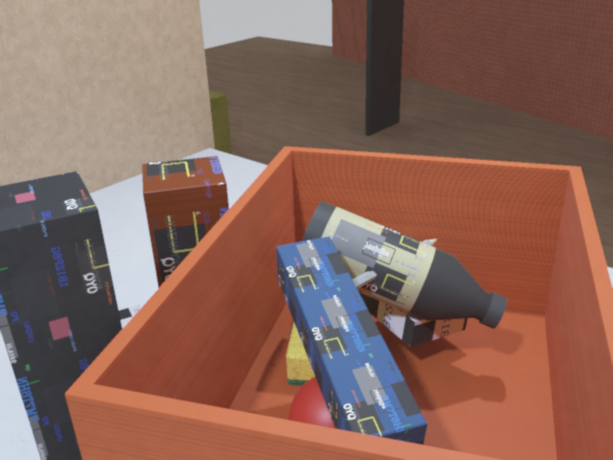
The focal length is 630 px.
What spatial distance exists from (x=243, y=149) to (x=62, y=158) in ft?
8.595

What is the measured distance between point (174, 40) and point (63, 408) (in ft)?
2.517

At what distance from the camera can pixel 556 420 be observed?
530mm

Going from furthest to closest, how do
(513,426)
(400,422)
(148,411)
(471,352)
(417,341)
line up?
1. (471,352)
2. (417,341)
3. (513,426)
4. (400,422)
5. (148,411)

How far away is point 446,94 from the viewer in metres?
4.413

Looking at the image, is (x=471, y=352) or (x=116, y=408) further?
(x=471, y=352)

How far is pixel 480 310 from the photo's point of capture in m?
0.551

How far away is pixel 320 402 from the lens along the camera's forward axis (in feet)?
1.539

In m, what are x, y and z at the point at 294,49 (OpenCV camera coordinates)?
(-0.113, -1.697, 5.923)

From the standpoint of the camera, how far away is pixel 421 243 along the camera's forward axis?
56.0 cm

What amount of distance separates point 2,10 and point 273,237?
1.676 feet

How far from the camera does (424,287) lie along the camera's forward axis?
538mm

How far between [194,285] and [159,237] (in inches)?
4.35

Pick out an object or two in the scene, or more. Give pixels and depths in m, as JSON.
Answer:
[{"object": "box", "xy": [346, 345], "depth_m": 0.429}]

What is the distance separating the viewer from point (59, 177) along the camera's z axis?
0.433 metres

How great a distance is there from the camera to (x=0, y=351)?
2.156 feet

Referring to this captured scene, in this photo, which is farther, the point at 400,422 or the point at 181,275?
the point at 181,275

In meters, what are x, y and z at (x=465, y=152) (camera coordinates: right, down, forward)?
(0.854, -0.416, 3.396)
